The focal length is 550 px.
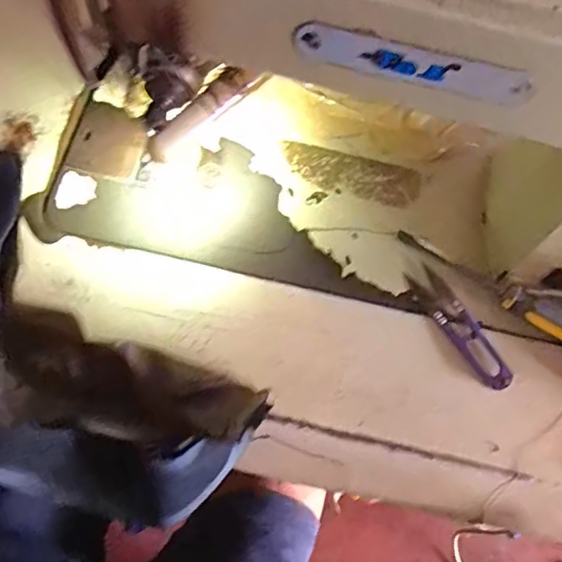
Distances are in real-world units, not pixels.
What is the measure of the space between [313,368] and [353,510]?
0.81 meters

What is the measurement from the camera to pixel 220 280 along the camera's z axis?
15.54 inches

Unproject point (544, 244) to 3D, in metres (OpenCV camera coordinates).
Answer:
(0.171, -0.024, 0.356)

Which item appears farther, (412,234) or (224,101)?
(412,234)

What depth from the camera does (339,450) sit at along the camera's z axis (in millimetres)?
366

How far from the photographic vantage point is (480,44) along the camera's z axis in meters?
0.23

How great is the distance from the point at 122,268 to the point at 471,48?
26.8 centimetres

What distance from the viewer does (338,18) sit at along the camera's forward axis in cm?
23.3

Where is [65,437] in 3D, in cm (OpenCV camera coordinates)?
(-14.5, 10.5, 36.8)

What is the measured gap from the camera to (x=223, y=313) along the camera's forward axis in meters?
0.39

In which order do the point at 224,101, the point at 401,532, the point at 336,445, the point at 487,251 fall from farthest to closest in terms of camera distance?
the point at 401,532 → the point at 487,251 → the point at 336,445 → the point at 224,101

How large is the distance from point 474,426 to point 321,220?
0.598 feet

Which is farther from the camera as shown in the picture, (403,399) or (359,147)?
(359,147)

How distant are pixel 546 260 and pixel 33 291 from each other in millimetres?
351

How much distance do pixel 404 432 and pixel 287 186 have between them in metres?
0.20

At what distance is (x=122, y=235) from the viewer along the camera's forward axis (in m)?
0.41

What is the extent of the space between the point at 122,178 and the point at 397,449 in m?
0.28

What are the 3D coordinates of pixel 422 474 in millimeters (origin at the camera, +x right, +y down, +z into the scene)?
(94, 129, 366)

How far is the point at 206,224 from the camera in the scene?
1.362 ft

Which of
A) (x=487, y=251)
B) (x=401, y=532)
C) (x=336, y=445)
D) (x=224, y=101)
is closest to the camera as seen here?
(x=224, y=101)

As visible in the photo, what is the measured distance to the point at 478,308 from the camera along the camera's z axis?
0.40 meters

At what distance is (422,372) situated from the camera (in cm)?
37.6

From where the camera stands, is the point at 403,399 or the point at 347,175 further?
the point at 347,175
